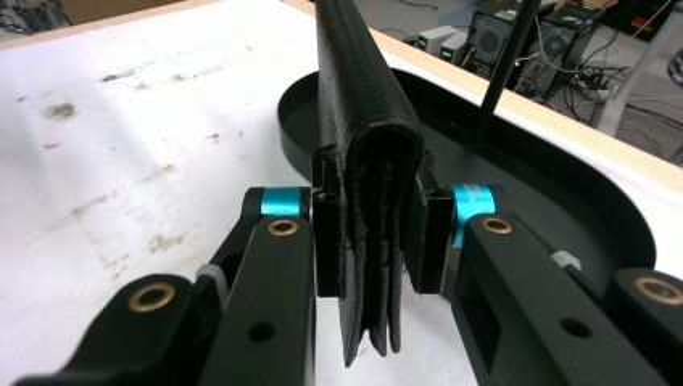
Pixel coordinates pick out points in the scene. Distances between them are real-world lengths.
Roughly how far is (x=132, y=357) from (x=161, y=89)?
379 mm

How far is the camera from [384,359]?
0.19 m

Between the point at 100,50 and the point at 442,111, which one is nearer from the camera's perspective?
the point at 442,111

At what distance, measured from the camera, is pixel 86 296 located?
0.21 metres

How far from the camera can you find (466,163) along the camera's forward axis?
298 mm

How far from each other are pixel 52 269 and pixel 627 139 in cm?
178.5

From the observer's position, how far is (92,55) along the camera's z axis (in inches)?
16.25

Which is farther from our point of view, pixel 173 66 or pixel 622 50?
pixel 622 50

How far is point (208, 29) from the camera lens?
0.47 m

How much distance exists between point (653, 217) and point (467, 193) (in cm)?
27.3

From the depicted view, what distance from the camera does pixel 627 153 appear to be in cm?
34.5

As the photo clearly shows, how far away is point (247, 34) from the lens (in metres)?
0.46

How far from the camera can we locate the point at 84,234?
23.8 cm

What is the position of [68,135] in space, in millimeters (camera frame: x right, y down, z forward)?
(-242, -50, 309)

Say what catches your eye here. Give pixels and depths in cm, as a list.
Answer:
- black wallet [366, 161]: 8.9 cm
- black oval tray [564, 185]: 27.4 cm
- thin black post [505, 65]: 25.4 cm

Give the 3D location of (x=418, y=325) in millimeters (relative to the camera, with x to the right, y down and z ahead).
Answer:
(44, 77, 201)

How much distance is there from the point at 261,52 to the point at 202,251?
0.29 meters

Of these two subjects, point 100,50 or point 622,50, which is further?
point 622,50
